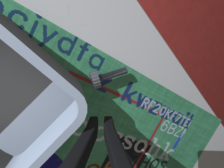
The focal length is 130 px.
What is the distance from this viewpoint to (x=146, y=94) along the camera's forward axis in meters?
0.174

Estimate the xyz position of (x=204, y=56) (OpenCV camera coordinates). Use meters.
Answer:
(0.975, -0.288, 1.359)

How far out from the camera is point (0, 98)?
12.3 cm

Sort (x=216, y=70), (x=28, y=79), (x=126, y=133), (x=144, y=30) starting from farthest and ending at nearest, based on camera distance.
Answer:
(x=216, y=70)
(x=126, y=133)
(x=144, y=30)
(x=28, y=79)

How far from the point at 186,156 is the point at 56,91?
0.805 feet

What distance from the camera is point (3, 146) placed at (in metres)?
0.134

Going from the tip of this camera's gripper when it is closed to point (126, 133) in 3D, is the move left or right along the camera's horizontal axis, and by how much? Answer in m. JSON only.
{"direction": "right", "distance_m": 0.032}

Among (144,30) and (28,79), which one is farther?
(144,30)

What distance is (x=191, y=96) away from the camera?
0.200m

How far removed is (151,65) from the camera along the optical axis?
16.7 cm

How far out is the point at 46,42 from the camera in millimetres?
126

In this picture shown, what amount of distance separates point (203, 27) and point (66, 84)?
1598 mm

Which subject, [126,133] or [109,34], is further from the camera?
[126,133]

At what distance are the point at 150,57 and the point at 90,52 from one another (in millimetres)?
76

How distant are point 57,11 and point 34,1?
2.0 centimetres

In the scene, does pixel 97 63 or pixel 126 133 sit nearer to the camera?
pixel 97 63

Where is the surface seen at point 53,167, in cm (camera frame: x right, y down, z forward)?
(-7.1, 10.2, 15.8)

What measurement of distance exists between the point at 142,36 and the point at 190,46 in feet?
4.537

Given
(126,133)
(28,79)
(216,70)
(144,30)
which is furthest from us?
(216,70)

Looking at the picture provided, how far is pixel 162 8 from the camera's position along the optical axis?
109.8 cm

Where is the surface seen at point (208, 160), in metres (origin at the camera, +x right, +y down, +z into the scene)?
(0.189, 0.150, 0.254)

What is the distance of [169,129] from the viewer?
0.664 ft

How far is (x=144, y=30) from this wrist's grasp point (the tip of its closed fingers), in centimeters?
11.6

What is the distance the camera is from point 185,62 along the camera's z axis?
4.285 ft

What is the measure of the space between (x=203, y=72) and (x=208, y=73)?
72 mm

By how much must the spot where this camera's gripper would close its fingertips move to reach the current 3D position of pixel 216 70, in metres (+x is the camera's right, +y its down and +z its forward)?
(1.180, -0.196, 1.315)
